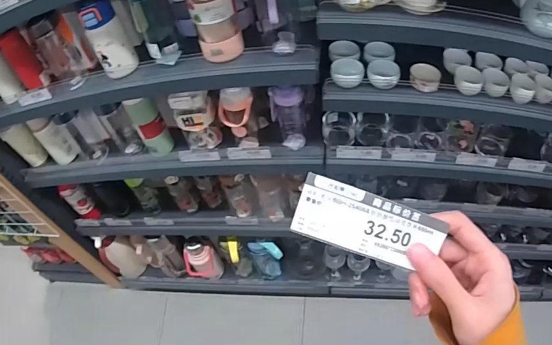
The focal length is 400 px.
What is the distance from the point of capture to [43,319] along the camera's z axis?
1.691 metres

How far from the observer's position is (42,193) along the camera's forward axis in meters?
1.167

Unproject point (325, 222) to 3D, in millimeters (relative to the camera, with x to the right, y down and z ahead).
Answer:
(32, 32, 256)

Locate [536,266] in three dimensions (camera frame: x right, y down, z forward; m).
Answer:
(1.005, 0.305, 1.273)

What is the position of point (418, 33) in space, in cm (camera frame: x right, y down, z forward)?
(28.6, -30.0, 75.7)

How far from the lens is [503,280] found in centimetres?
23.1

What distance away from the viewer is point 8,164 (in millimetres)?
999

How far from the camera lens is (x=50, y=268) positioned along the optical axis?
5.615 ft

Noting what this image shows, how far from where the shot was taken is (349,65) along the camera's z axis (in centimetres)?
76.3

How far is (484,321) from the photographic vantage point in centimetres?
22.3

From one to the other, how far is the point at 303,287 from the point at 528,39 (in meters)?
1.235

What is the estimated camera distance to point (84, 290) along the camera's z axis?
67.60 inches

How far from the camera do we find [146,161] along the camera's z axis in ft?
3.311
